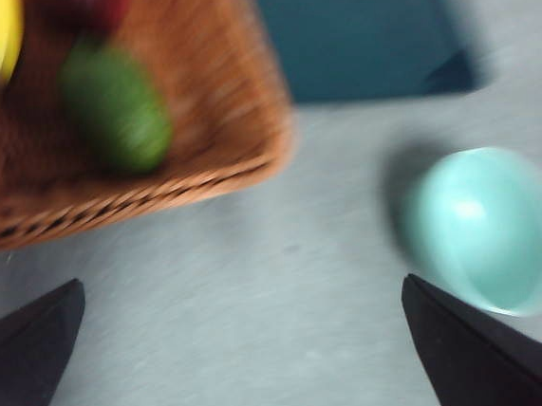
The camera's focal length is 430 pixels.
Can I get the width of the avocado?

45 mm

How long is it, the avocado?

76 mm

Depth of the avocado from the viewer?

226 mm

